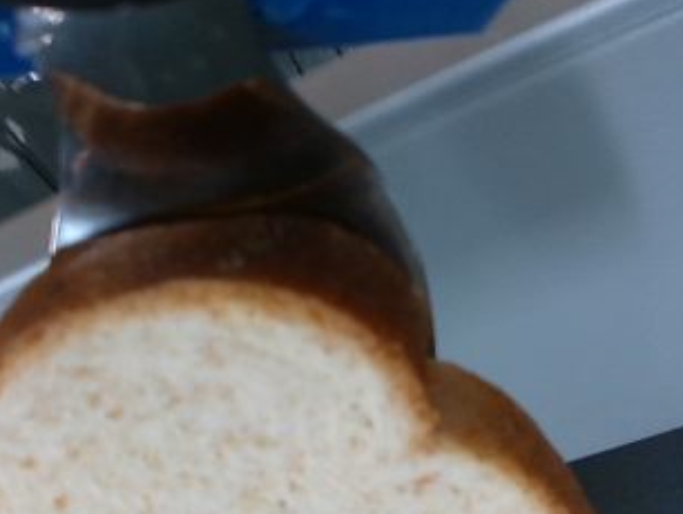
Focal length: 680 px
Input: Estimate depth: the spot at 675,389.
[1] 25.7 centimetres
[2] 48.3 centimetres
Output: [1]
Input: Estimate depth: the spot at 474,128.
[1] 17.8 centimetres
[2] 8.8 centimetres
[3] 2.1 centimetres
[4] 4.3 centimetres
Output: [1]
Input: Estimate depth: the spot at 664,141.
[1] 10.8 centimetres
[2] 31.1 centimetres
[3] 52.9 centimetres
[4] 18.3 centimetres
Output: [4]
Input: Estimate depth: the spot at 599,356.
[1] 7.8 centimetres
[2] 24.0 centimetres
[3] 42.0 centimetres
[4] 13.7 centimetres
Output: [2]
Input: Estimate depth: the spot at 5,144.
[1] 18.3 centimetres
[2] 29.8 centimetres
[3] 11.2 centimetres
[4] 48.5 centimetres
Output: [2]
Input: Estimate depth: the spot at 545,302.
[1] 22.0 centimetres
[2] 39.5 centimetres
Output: [1]
